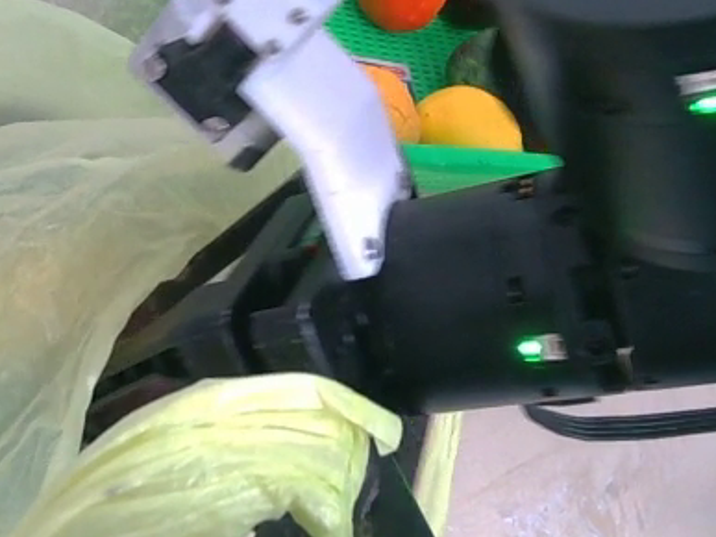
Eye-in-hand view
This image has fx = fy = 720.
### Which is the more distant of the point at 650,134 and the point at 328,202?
the point at 328,202

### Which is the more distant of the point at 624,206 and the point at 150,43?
the point at 150,43

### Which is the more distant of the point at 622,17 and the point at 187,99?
the point at 187,99

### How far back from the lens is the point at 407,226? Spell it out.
eighteen centimetres

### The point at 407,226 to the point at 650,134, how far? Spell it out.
seven centimetres

